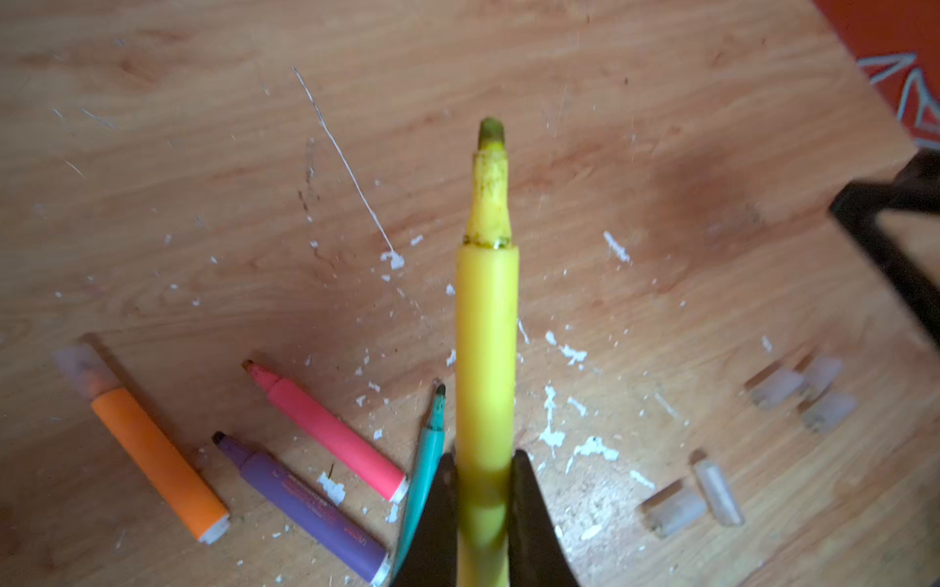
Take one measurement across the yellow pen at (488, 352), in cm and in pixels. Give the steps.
True size ≈ 1.3 cm
Edge pixels: (457, 352), (515, 353)
Size in pixels = √((515 - 457)² + (353 - 352)²) = 58 px
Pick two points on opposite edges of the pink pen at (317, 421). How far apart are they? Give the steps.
True size ≈ 12.2 cm
Edge pixels: (246, 361), (404, 494)
Size in pixels = √((404 - 246)² + (494 - 361)²) = 207 px
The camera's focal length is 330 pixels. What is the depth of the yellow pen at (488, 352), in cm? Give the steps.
Depth = focal length × true size / size in pixels = 330 × 1.3 / 58 = 7.4 cm
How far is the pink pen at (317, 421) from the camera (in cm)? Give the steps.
Depth = focal length × true size / size in pixels = 330 × 12.2 / 207 = 19.4 cm
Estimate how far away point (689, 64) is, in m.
0.331
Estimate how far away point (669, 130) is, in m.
0.306
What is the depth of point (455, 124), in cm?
27.6
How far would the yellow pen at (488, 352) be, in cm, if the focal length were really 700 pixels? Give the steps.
Depth = focal length × true size / size in pixels = 700 × 1.3 / 58 = 15.7 cm
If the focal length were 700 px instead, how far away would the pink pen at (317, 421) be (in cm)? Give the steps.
Depth = focal length × true size / size in pixels = 700 × 12.2 / 207 = 41.3 cm
